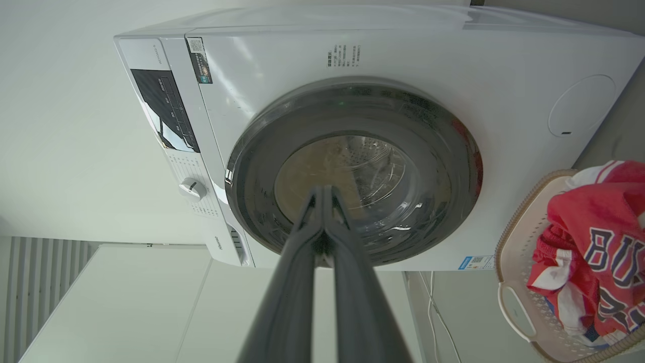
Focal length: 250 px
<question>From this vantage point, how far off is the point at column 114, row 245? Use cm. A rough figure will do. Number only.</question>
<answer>173</answer>
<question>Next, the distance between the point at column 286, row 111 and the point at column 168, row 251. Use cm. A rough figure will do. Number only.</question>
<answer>177</answer>
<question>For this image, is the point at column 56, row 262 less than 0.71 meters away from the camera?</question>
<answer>No.</answer>
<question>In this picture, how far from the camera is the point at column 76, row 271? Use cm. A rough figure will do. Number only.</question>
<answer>176</answer>
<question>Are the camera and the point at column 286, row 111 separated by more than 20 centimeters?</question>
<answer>Yes.</answer>
